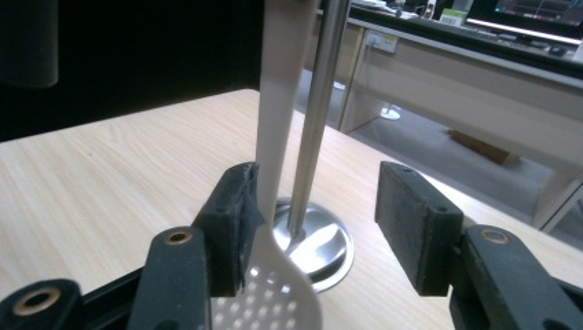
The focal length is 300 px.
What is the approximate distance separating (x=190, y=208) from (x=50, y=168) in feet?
0.673

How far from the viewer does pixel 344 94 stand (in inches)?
68.60

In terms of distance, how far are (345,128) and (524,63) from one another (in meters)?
0.954

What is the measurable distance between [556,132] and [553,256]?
1117 millimetres

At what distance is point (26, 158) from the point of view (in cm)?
40.8

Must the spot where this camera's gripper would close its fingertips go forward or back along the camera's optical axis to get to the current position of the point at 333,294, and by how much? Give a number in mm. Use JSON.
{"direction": "forward", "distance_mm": 192}

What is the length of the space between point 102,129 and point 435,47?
1.402 meters

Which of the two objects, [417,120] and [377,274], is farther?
[417,120]

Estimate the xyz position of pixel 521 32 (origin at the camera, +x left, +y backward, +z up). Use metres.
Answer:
(-1.151, -1.479, 0.661)

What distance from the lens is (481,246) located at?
63 mm

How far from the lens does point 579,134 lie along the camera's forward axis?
1.156 meters

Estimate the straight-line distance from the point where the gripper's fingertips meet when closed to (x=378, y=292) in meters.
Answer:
0.252

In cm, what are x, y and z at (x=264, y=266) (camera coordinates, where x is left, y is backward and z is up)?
(1.8, -20.1, -6.8)

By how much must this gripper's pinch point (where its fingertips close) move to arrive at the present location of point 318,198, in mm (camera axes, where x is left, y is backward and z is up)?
(-30, -314, -42)

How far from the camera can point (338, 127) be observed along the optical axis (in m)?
1.843

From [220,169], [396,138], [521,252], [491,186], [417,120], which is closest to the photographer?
[521,252]

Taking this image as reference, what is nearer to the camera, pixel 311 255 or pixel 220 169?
pixel 311 255

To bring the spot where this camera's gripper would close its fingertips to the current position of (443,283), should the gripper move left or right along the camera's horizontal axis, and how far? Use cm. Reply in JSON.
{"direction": "right", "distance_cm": 3.0}

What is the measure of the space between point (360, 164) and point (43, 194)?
0.452m

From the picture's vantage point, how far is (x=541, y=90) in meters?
1.182

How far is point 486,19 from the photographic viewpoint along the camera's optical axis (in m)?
1.564

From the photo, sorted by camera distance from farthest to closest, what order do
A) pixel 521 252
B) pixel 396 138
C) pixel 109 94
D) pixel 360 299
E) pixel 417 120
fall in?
pixel 417 120
pixel 396 138
pixel 109 94
pixel 360 299
pixel 521 252

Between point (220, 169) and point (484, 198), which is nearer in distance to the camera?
point (220, 169)

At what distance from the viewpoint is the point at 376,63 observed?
1.598m

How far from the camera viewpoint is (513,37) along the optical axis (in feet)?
4.929

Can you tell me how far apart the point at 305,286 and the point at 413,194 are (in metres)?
0.136

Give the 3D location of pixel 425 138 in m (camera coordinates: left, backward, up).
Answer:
(-0.916, -2.031, 0.181)
